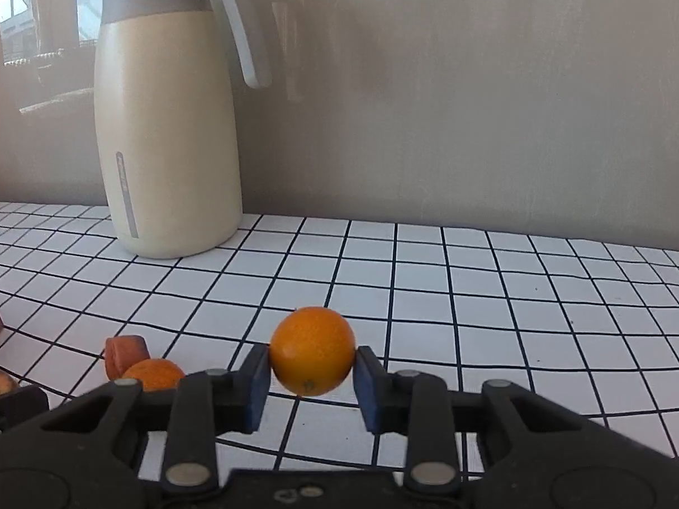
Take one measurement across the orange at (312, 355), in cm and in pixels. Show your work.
Physical size ≈ 3.1 cm
Opposite edges: (312, 307), (312, 395)
Apparent size = 395 - 307 = 88 px
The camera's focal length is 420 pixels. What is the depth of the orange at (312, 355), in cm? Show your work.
Depth = focal length · physical size / apparent size = 420 · 3.1 / 88 = 14.8 cm
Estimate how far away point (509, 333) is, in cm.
26.8
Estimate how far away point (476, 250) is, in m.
0.370
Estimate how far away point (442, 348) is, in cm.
26.0
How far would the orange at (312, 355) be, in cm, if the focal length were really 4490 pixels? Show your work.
Depth = focal length · physical size / apparent size = 4490 · 3.1 / 88 = 158.2 cm
